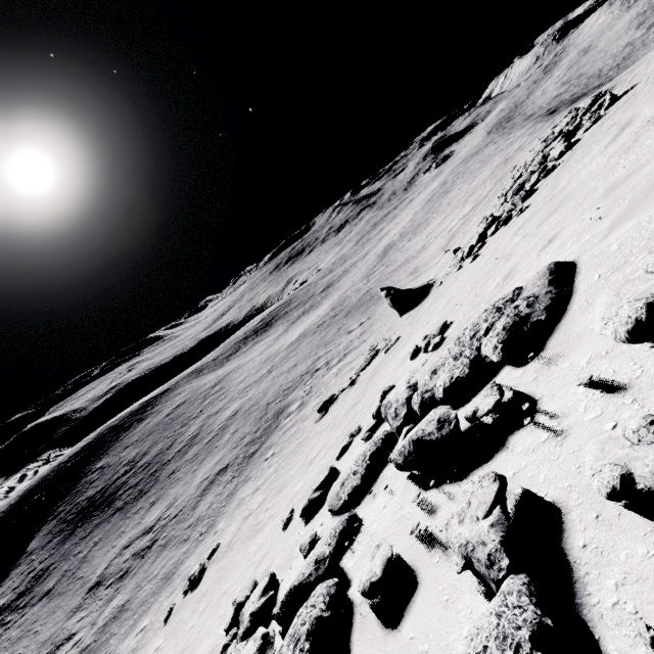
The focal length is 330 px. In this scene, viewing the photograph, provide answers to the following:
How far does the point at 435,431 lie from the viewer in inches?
147

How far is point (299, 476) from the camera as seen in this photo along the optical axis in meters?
12.0

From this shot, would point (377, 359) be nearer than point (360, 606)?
No

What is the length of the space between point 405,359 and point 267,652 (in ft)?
27.3

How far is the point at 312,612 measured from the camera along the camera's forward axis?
11.2 feet

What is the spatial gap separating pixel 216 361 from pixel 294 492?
187 ft

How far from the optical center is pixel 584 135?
13141 millimetres

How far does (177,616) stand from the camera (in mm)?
11758

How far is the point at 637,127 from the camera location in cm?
755

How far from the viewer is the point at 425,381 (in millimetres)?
5711

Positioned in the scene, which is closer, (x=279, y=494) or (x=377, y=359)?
(x=279, y=494)

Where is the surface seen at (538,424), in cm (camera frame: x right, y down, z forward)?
(189, 88, 293)

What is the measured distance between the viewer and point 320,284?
243 feet

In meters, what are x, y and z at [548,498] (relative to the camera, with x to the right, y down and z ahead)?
(1.54, 1.20, 2.28)

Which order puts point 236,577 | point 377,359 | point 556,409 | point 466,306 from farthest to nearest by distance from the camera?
point 377,359 → point 236,577 → point 466,306 → point 556,409

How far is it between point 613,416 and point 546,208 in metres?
8.95

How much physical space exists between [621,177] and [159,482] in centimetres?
3459

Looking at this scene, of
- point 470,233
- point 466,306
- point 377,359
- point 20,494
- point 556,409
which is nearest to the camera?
point 556,409

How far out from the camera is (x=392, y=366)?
12305 millimetres

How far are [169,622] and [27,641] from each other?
19.7 metres

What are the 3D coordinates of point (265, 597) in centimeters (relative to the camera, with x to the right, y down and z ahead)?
(-109, 478, 578)

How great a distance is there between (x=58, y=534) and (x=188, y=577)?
33.1 m
